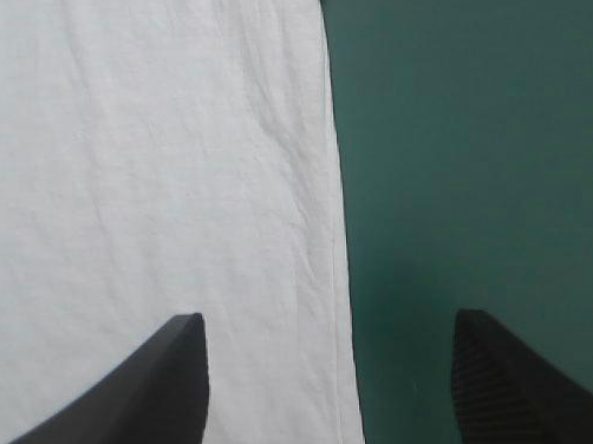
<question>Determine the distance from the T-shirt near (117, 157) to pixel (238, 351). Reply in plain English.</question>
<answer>From the T-shirt near (117, 157) to pixel (238, 351) it is 12.9 cm.</answer>
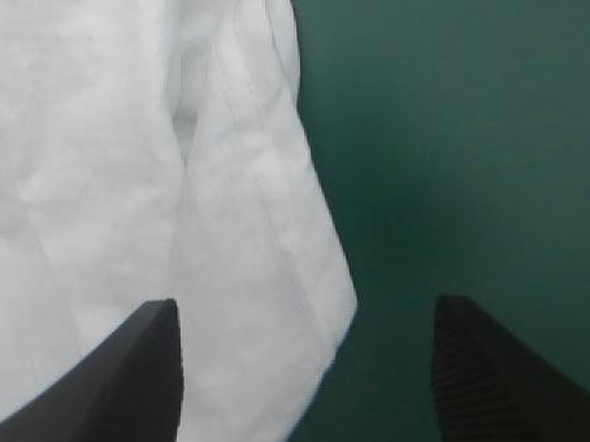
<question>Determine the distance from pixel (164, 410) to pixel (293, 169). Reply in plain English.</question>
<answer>From pixel (164, 410) to pixel (293, 169) it is 9.3 cm.</answer>
